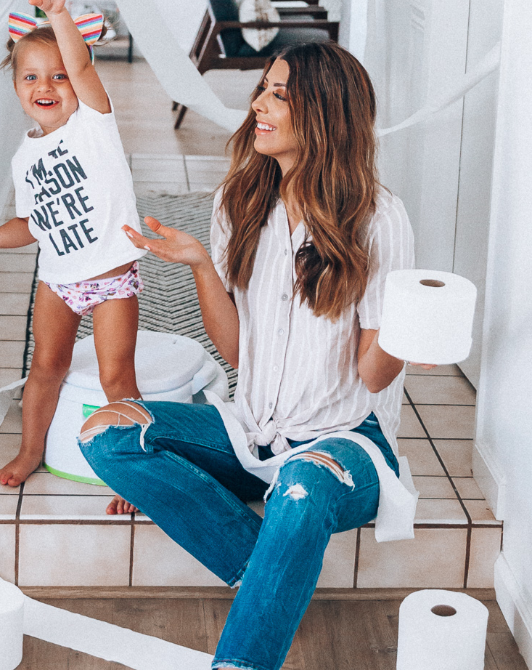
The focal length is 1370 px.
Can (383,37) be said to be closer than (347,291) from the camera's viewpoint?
No

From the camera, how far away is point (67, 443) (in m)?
2.47

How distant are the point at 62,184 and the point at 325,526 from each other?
756 mm

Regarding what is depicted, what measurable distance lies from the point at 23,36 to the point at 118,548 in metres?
0.89

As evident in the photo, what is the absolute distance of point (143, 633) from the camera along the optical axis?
2.28 m

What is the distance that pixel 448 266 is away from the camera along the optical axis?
3.35m

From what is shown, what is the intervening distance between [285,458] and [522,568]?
0.45 m

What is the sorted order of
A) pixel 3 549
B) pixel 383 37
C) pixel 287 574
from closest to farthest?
pixel 287 574
pixel 3 549
pixel 383 37

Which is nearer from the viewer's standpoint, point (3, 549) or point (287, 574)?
point (287, 574)

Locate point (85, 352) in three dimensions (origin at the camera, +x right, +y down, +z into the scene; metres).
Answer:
(-0.35, 0.03, 2.63)

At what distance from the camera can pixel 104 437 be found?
218 centimetres

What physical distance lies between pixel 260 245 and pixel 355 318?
20cm

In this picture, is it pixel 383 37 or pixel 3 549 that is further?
pixel 383 37

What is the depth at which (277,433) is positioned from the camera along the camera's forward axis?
222cm

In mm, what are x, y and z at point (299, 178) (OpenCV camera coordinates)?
(52, -242, 2106)

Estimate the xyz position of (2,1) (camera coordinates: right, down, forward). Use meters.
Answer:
(-0.83, -1.05, 4.26)

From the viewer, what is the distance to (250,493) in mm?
2302

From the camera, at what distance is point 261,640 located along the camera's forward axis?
1902mm

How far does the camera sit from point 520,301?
7.38 feet

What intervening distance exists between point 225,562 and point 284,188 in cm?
61

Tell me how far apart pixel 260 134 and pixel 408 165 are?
1.61 m

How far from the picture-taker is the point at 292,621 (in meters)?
1.94

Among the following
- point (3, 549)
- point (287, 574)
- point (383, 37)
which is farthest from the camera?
point (383, 37)
